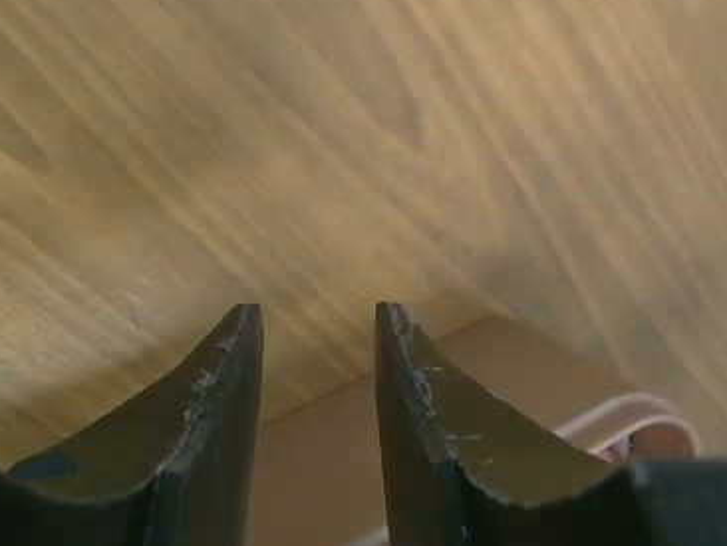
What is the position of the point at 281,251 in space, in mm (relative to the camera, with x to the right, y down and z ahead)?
(-20, -6, 190)

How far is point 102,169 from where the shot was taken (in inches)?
6.42

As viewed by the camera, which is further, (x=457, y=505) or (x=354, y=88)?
(x=354, y=88)

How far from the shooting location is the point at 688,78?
23.9 centimetres

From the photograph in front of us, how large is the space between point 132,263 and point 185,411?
86 millimetres

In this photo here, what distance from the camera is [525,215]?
223 millimetres

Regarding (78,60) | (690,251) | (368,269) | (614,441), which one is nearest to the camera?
(78,60)

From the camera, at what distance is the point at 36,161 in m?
0.156

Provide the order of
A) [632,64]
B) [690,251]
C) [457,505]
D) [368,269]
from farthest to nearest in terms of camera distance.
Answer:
[690,251]
[632,64]
[368,269]
[457,505]

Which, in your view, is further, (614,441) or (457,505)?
(614,441)

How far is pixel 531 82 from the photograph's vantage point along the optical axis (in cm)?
21.1

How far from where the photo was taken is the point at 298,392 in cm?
20.4

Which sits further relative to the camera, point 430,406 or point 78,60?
point 78,60

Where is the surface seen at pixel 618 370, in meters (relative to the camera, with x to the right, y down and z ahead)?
(0.084, 0.032, 0.263)

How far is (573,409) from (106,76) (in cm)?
12.8

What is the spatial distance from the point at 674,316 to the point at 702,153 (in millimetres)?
56

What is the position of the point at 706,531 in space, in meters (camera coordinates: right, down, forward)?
(0.014, 0.011, 0.034)

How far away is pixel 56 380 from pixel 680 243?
19.7 cm

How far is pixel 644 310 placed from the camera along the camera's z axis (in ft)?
0.854

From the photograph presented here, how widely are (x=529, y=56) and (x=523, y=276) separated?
0.063 m

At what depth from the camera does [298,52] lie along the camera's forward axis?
0.176 metres

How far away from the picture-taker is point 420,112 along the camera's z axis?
0.197 metres

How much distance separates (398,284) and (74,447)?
0.439ft
